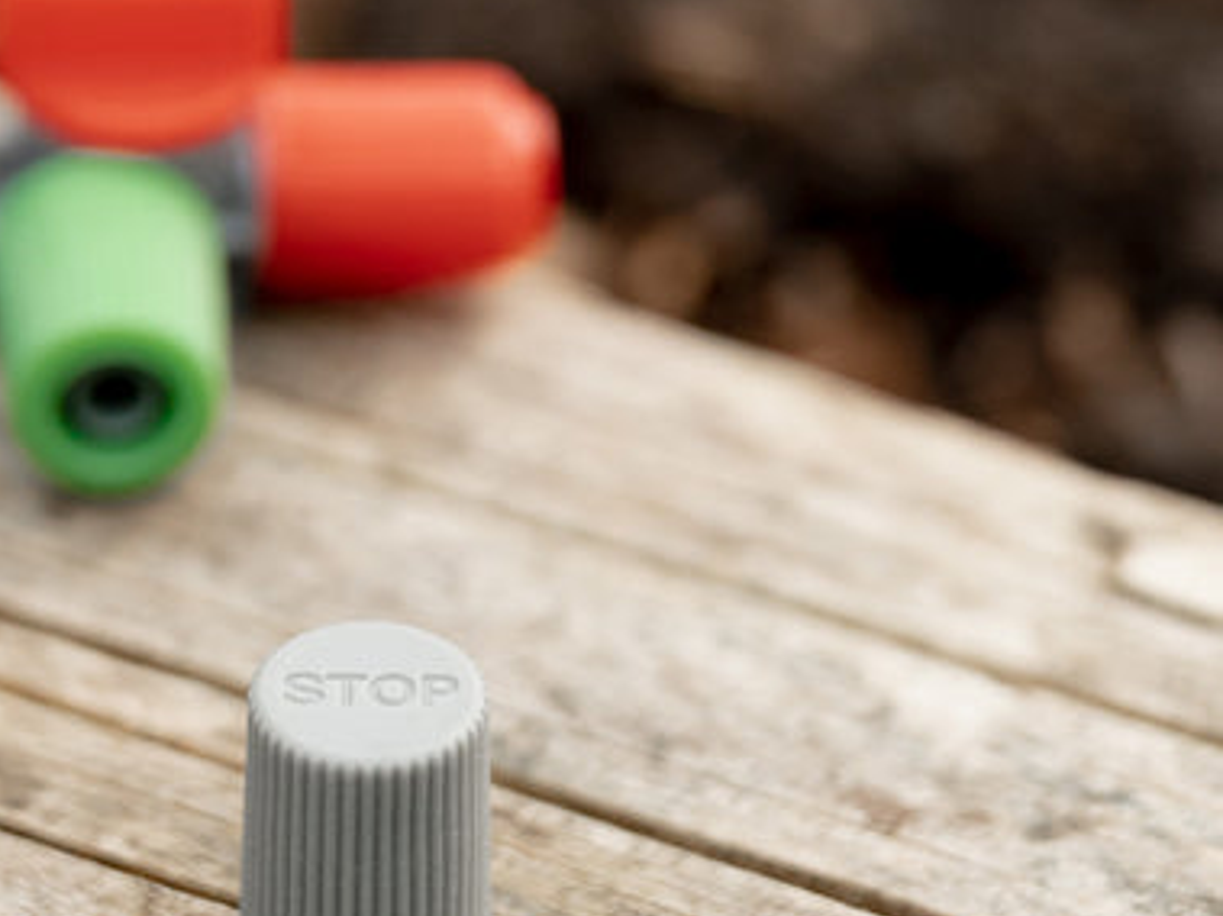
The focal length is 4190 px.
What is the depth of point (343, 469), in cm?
29.8
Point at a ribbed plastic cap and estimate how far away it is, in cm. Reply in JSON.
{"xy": [366, 824], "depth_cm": 24.7}
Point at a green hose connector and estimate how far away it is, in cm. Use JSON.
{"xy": [108, 317], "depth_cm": 28.6}
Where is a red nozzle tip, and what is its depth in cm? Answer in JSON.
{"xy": [398, 175], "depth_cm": 31.0}
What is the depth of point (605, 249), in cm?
40.3
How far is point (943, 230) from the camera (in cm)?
39.3
